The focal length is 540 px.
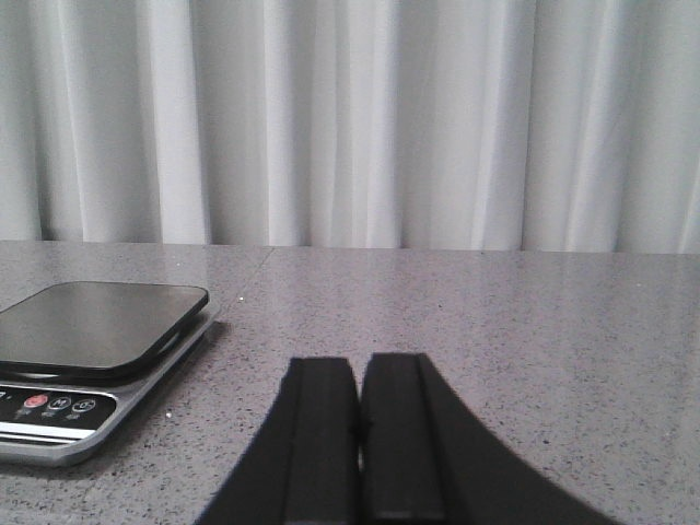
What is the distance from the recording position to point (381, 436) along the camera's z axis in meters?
0.08

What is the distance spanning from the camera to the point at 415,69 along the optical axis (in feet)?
2.25

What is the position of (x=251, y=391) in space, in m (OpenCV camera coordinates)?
(-0.065, 0.096, 0.367)

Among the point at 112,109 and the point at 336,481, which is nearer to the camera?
the point at 336,481

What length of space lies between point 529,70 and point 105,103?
54.8 centimetres

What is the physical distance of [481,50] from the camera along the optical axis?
2.207ft

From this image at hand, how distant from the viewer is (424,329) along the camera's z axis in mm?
470

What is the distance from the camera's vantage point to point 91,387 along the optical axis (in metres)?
0.33

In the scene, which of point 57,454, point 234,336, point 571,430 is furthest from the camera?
point 234,336

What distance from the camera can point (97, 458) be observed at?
297 millimetres

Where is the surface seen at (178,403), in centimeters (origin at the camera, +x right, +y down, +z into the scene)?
(-10.9, 9.9, 35.1)

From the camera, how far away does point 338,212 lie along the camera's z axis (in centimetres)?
75.1

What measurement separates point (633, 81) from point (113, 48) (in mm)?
660

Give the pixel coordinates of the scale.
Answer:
[93, 329]

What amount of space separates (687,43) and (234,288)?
0.61m

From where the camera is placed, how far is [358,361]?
41.2cm

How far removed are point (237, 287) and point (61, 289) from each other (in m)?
0.17

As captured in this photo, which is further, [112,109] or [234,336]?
[112,109]
